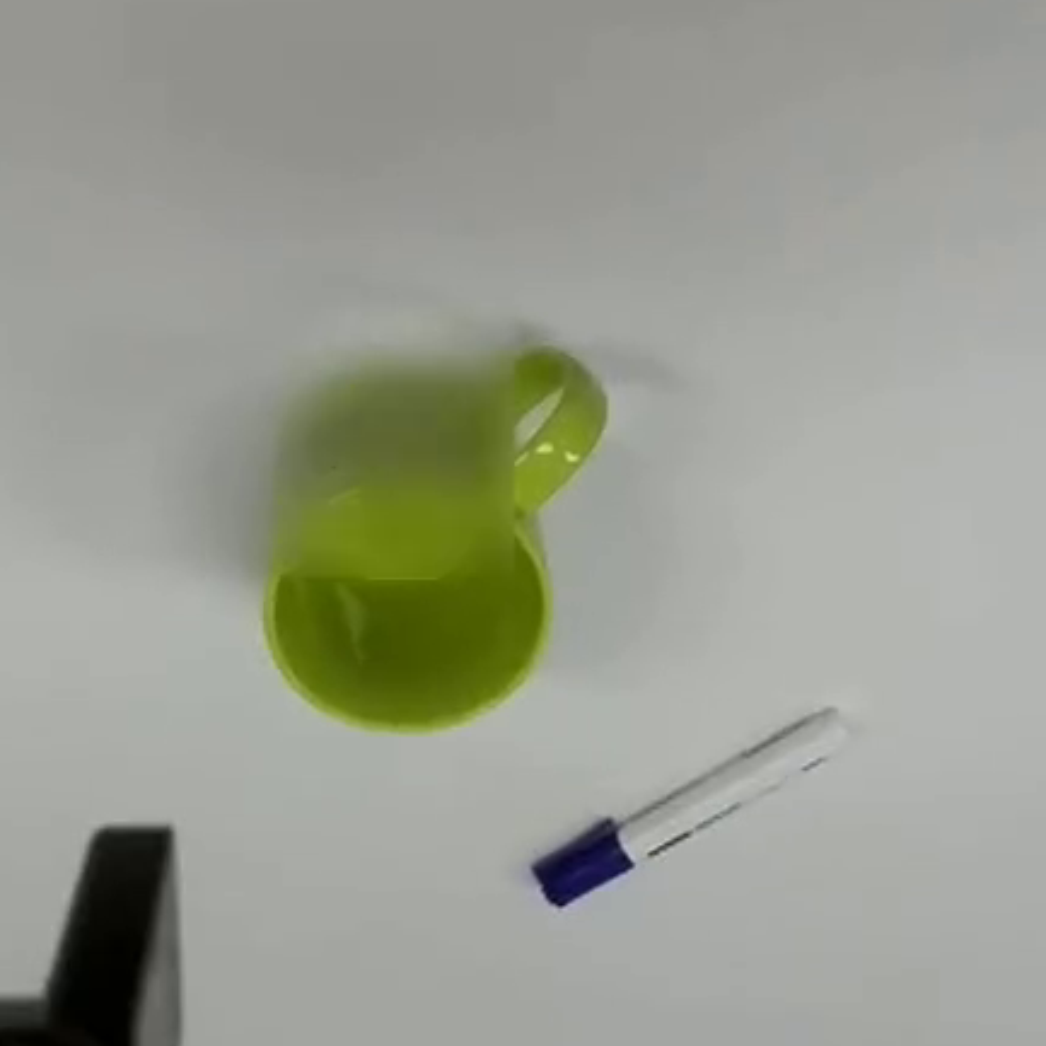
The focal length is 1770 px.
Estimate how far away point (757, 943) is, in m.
0.717
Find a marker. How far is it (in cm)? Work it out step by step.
Position in the image: (810, 742)
Opposite edges: (542, 885), (847, 722)
Size in pixels = √((847 - 542)² + (885 - 722)²) = 346 px
Real size ≈ 13.0 cm
Depth = focal length · real size / size in pixels = 1770 · 13.0 / 346 = 66.5 cm
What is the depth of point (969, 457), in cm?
59.7
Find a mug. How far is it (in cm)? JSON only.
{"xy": [411, 477], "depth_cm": 50.5}
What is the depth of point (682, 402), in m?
0.589
